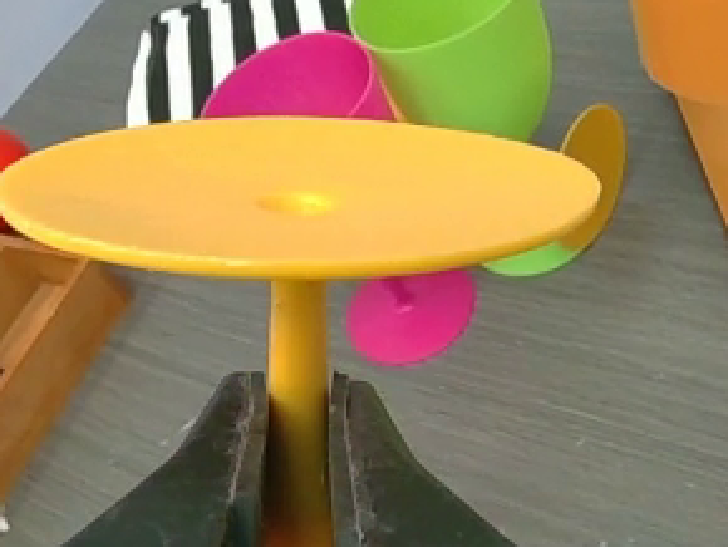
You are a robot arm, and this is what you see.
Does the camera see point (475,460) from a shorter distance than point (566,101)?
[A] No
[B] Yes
B
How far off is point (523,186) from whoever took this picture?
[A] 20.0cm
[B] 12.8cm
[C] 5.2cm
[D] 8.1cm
B
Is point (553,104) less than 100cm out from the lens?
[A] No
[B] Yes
B
